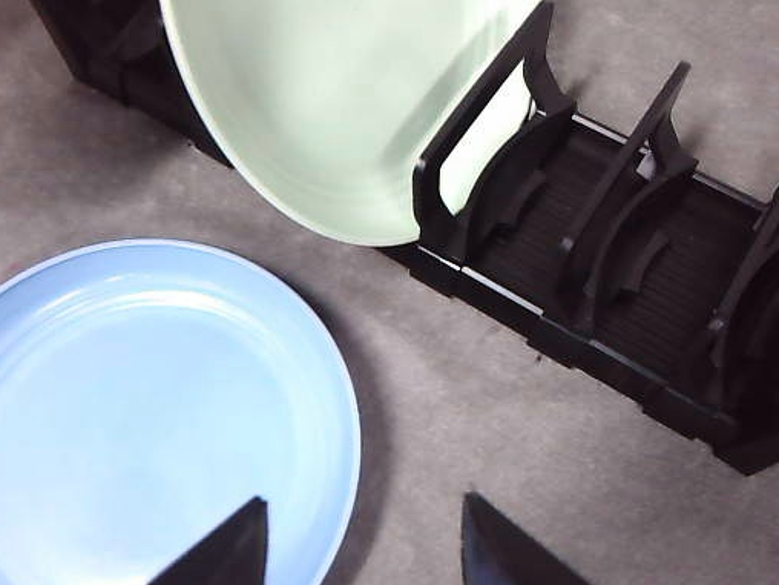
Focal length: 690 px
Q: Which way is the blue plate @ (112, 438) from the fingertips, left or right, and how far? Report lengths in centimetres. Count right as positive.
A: -11.2
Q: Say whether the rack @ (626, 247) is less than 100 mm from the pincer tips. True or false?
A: False.
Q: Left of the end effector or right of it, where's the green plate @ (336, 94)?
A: left
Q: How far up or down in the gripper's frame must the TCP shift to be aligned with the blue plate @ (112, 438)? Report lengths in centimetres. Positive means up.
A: -7.6
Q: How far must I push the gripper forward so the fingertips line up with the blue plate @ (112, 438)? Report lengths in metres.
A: 0.171
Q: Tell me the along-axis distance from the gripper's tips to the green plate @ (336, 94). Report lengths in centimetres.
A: 21.9
